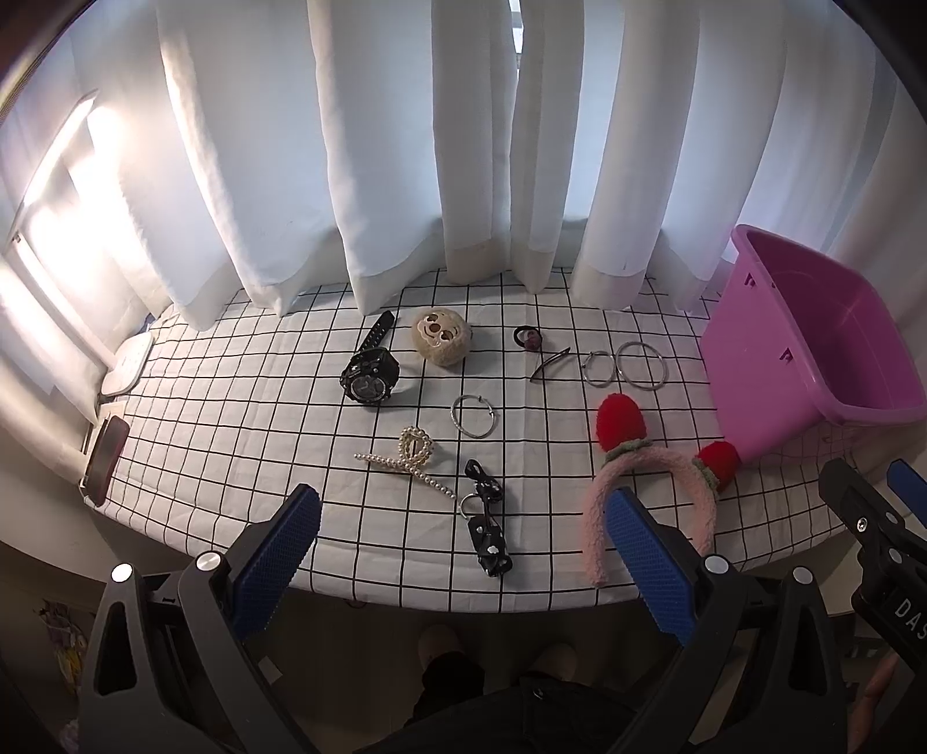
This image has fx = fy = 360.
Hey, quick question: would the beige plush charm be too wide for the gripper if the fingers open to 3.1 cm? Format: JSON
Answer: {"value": true}
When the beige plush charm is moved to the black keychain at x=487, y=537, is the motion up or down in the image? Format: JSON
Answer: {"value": "down"}
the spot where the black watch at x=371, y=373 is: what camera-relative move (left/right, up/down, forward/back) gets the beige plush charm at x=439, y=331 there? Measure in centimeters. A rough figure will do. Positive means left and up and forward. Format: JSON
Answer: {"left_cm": 7, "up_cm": -5, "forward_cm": -4}
